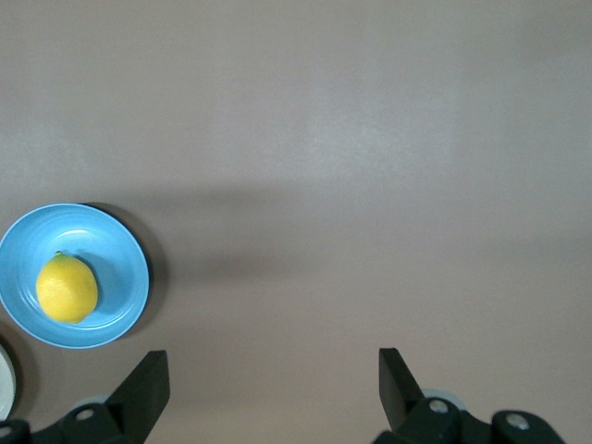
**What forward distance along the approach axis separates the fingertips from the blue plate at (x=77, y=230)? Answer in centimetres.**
about 31.6 cm

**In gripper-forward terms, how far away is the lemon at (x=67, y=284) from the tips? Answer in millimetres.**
about 268 mm

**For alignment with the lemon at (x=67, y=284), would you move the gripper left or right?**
left

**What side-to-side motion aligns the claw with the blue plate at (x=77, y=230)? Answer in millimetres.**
left: 280 mm

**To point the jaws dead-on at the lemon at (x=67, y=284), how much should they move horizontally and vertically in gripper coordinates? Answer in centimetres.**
left: 26.8 cm and down: 4.5 cm

